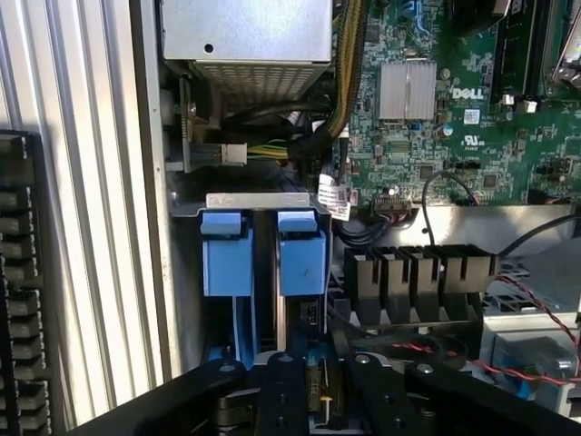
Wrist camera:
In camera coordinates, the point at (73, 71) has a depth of 28.3 centimeters.
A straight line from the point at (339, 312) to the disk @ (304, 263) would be 8.6 centimeters long.
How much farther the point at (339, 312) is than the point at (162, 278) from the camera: 8.9 centimeters.
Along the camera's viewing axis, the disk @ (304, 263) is 16.2 centimeters out.
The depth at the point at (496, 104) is 29.3 centimeters.
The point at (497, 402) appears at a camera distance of 8.2 centimeters.
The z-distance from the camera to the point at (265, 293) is 20.3 centimeters.
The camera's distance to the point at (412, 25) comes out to 27.4 centimeters.
